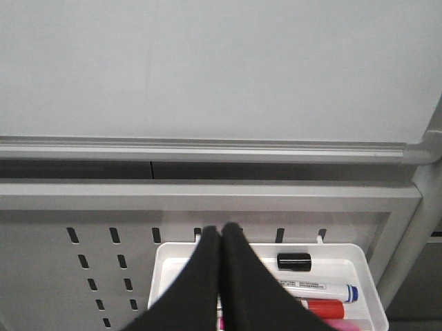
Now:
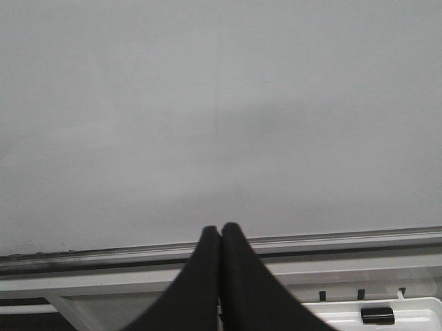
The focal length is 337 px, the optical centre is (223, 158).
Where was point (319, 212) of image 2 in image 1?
[248, 107]
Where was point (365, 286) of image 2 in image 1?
[284, 225]
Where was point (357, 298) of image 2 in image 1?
[275, 240]
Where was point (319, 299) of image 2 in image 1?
hidden
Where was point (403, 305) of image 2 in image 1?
[322, 251]
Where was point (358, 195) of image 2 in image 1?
[294, 87]
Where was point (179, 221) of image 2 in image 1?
[73, 98]
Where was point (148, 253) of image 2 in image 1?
[27, 146]
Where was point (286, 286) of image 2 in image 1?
[200, 219]
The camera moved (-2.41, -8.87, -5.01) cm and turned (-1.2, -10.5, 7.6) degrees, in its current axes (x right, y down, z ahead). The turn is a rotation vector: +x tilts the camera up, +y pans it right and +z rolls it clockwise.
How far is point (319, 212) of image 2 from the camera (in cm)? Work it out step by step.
Same point in image 1: (248, 107)
Lens distortion: small
Without the rotation = (248, 107) rotated by (1.2, 10.5, -7.6) degrees = (304, 91)
Disparity in y = 91 - 212 = -121 px
Pixels from centre = 91 - 158 = -67 px
Depth = (focal length * move down - pixels from centre * move ahead) / disparity = (337 * (-8.87) - (-67) * (-5.01)) / (-121) = (-2989.19 - 335.67) / (-121) = -3324.86 / (-121) = 27.5 cm
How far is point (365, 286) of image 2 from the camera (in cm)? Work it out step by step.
Same point in image 1: (284, 225)
Lens distortion: small
Without the rotation = (284, 225) rotated by (1.2, 10.5, -7.6) degrees = (359, 208)
Disparity in y = 208 - 286 = -78 px
Pixels from centre = 208 - 158 = 50 px
Depth = (focal length * move down - pixels from centre * move ahead) / disparity = (337 * (-8.87) - 50 * (-5.01)) / (-78) = (-2989.19 - (-250.5)) / (-78) = -2738.69 / (-78) = 35.1 cm
